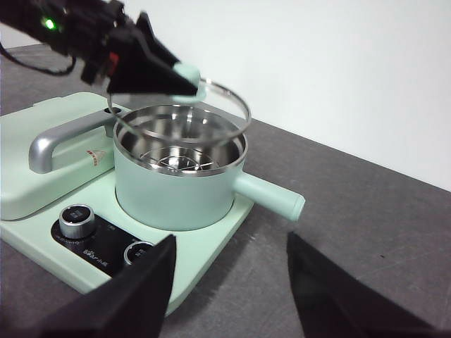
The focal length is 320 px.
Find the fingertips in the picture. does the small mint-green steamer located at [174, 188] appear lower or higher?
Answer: Higher.
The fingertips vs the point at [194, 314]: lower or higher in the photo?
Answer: Higher.
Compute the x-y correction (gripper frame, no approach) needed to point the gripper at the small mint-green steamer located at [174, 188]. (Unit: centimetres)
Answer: Left 5.9cm, down 6.6cm.
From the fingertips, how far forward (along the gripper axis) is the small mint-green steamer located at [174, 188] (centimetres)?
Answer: 19.3cm.
